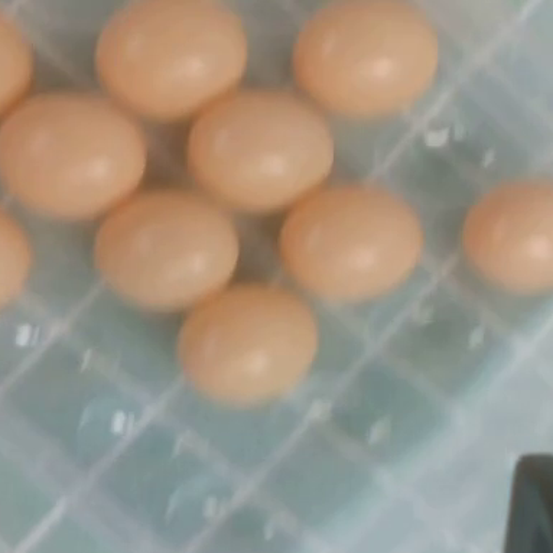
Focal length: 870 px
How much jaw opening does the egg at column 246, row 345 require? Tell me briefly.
Something like 51 millimetres.
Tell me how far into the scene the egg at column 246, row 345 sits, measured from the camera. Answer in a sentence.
I'd say 295 millimetres.
